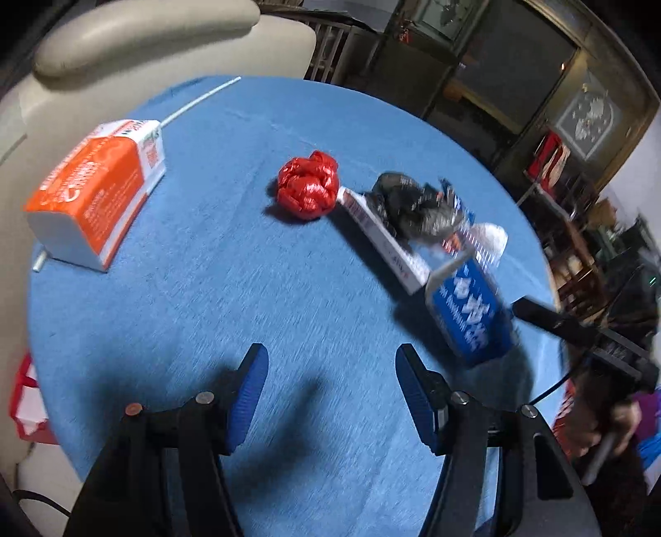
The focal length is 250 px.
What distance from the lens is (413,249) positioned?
25.2 centimetres

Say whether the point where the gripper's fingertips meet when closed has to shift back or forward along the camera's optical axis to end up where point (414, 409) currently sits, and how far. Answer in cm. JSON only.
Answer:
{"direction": "back", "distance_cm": 4.5}

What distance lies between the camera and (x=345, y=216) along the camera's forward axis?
26.6 centimetres

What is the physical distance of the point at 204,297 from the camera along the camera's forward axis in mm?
180

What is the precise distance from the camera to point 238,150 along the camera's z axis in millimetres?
277

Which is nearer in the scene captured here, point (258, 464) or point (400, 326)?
point (258, 464)

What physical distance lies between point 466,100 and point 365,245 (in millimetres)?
2848

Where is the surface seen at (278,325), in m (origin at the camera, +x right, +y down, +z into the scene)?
(-0.039, 0.032, 0.188)

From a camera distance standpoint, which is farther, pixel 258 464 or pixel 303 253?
pixel 303 253

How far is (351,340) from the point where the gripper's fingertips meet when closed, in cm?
7.1

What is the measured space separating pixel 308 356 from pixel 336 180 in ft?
0.559

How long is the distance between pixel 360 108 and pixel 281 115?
0.739 feet

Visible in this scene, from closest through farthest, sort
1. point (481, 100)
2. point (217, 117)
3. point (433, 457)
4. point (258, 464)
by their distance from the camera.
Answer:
point (258, 464) < point (433, 457) < point (217, 117) < point (481, 100)

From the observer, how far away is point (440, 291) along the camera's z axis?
19.6 cm

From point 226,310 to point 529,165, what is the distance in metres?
2.672

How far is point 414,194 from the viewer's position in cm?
23.6

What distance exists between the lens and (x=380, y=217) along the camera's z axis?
0.779 feet

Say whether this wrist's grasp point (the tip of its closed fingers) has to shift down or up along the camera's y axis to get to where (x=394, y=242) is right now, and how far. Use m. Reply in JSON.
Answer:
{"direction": "up", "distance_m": 0.073}

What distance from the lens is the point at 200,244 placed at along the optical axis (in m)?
0.201

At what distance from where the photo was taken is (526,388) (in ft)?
0.737

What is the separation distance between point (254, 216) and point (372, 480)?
252 mm

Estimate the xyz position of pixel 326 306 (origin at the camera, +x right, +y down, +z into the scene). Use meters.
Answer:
(-0.002, 0.018, 0.206)

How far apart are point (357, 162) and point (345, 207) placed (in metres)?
0.129

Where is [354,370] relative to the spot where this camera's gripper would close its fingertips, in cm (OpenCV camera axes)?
(1.9, 3.2, 5.6)

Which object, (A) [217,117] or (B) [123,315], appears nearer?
(B) [123,315]

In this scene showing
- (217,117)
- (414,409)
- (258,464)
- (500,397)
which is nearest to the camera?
(414,409)

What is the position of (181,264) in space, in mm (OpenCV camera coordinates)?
(-125, -16, 186)
